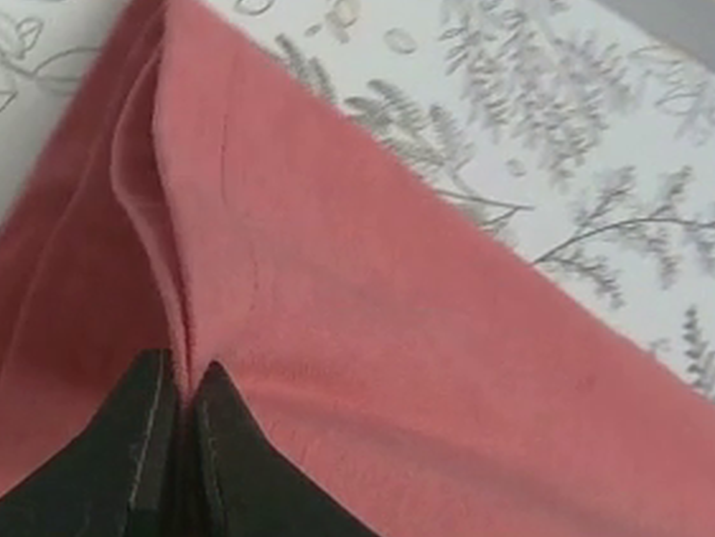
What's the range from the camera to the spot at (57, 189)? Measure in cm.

Looks like 17.2 cm.

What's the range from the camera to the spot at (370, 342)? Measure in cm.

Looks like 20.6 cm.

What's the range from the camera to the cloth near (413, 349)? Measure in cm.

Looks like 21.5 cm.

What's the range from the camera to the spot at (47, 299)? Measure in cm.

Looks like 16.4 cm.

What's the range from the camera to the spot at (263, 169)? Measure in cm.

Looks like 19.0 cm.

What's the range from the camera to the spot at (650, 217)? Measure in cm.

Looks like 29.0 cm.

